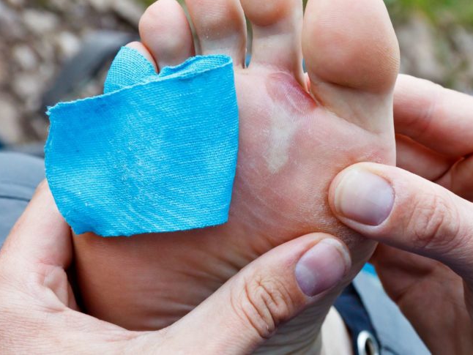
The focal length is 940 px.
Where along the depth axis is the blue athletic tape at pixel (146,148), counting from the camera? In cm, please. I'd estimate 27.0 centimeters.
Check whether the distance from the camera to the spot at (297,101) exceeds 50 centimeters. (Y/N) N
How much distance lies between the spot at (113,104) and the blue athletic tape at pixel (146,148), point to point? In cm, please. Around 1.6 centimeters, point to point.
